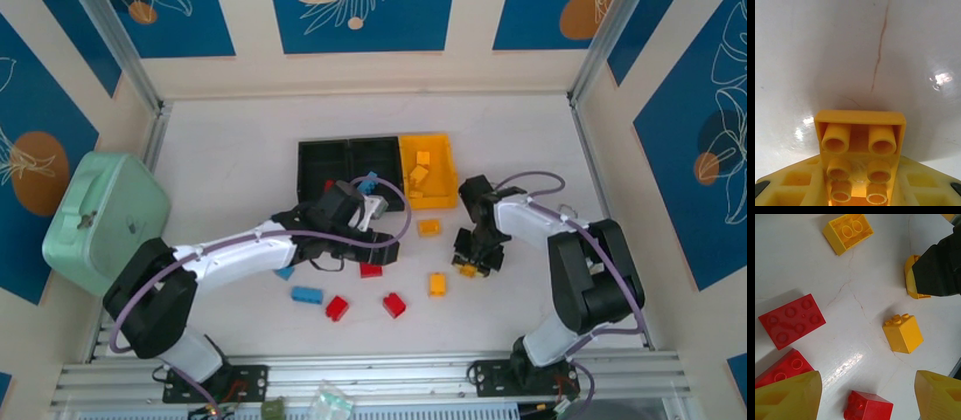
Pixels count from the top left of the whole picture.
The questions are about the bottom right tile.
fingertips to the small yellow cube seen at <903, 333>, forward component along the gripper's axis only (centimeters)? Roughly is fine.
11 centimeters
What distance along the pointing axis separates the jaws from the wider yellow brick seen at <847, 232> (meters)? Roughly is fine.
0.13 meters
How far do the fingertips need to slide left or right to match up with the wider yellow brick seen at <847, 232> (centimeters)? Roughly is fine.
left: 2 centimeters
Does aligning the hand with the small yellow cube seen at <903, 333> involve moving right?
yes
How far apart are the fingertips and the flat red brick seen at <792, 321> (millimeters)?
88 millimeters
